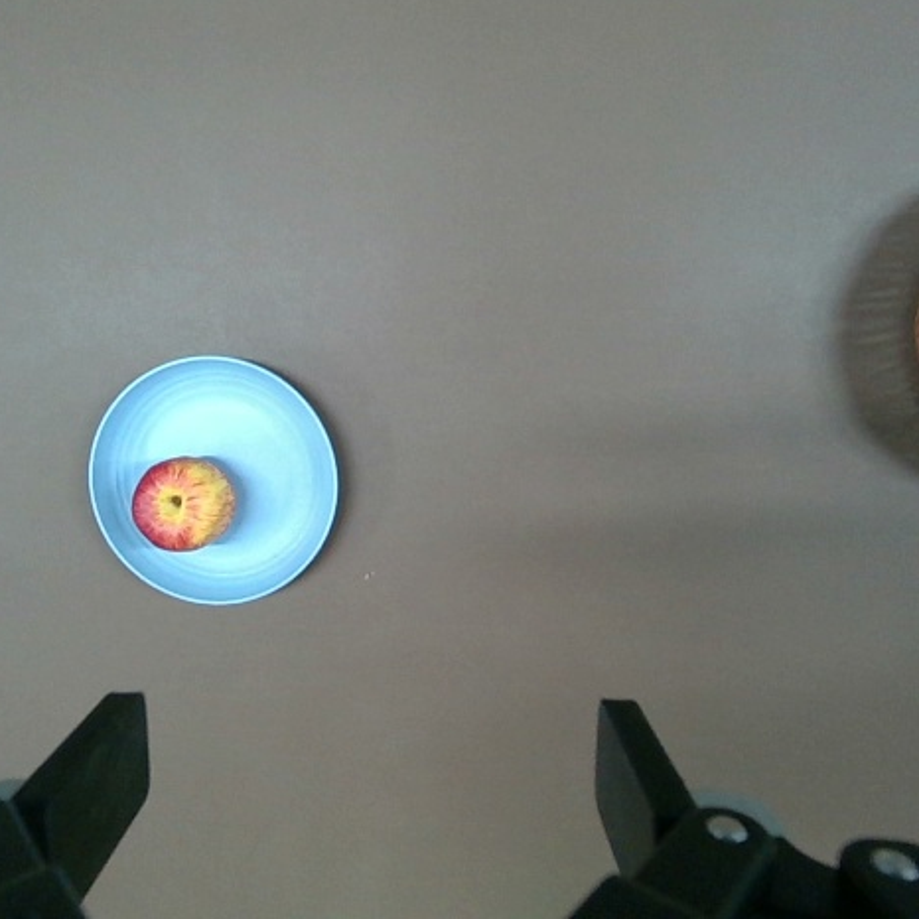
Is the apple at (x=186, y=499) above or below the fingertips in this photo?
Above
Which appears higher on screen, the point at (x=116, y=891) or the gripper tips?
The gripper tips
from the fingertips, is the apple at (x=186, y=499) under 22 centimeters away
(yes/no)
No
